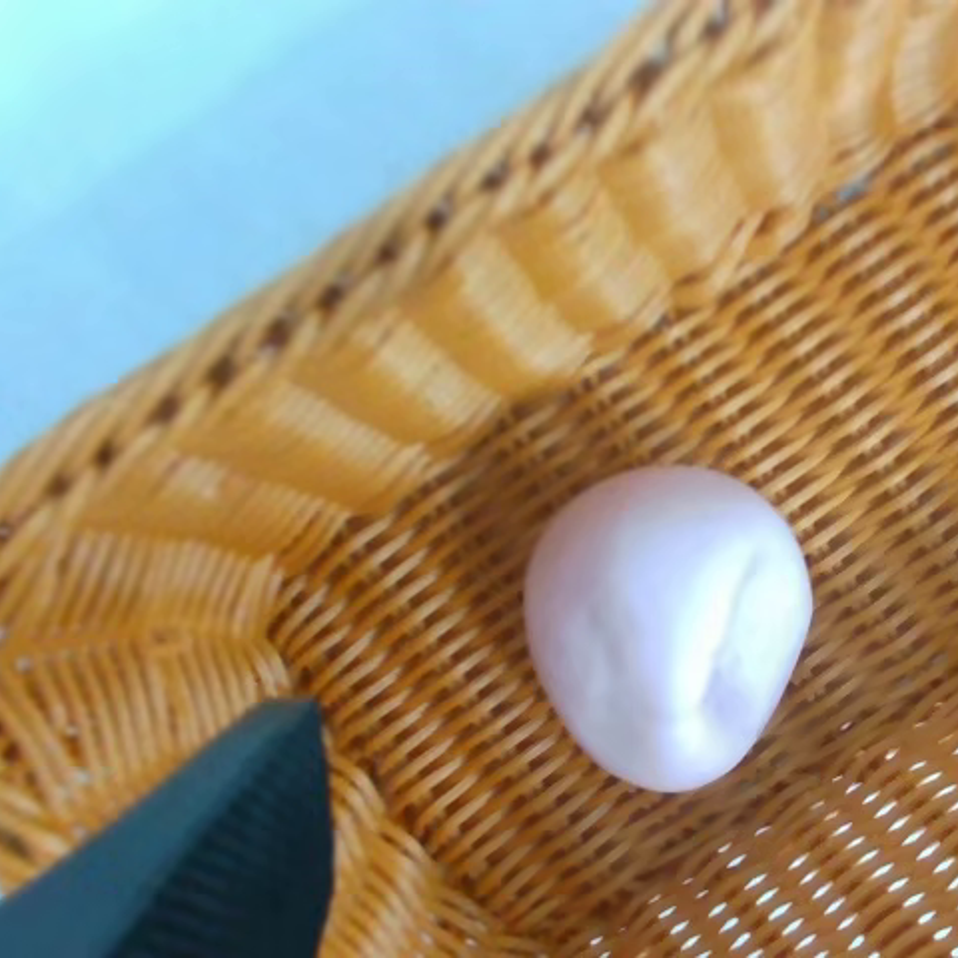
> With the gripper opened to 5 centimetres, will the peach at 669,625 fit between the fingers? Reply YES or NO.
NO
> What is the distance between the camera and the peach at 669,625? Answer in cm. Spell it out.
twenty-four centimetres
